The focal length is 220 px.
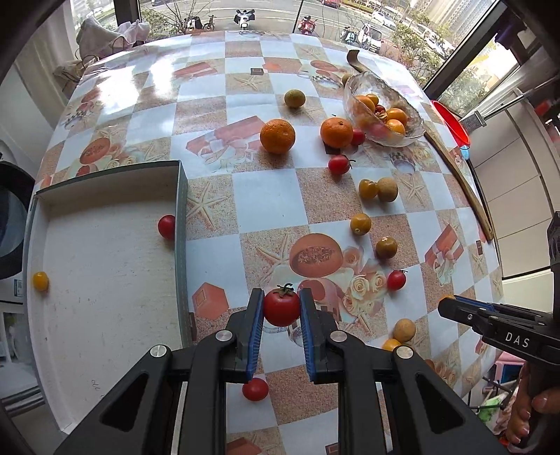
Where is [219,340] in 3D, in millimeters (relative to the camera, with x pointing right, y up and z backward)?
(-24, -39, -75)

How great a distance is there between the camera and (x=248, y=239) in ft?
0.619

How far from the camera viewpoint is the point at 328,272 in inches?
7.66

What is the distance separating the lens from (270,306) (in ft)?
0.362

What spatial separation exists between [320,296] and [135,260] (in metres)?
0.170

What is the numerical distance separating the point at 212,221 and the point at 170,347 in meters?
0.118

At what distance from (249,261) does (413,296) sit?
0.605 feet

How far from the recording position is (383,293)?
0.199 meters

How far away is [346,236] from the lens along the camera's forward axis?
20.7cm

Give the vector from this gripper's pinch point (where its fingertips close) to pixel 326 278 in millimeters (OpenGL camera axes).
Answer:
(41, -1, -62)

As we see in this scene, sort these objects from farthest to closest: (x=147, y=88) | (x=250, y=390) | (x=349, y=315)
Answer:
(x=147, y=88) → (x=349, y=315) → (x=250, y=390)

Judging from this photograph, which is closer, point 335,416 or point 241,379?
point 241,379

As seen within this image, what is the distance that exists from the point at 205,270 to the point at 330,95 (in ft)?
0.962

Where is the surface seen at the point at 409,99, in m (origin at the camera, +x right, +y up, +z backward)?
(0.262, 0.288, -0.319)

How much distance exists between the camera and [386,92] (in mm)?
251

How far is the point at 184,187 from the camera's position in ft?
0.560

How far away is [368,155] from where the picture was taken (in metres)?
0.244

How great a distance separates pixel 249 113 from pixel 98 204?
0.660 ft

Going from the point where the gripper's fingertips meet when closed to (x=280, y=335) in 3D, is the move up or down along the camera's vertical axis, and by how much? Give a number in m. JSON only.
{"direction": "down", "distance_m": 0.048}

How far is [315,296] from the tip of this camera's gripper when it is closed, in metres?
0.065

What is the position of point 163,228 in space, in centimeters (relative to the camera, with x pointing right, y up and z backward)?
(-9.8, 0.9, -16.0)

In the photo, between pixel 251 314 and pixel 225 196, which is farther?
pixel 225 196

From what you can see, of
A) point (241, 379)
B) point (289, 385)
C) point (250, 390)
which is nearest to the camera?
point (241, 379)

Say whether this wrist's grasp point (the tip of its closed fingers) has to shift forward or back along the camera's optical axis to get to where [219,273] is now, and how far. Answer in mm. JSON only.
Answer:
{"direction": "forward", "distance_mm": 46}

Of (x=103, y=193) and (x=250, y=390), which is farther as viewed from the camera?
(x=103, y=193)

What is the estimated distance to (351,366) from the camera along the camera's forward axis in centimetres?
6.1

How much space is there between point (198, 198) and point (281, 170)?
3.45 inches
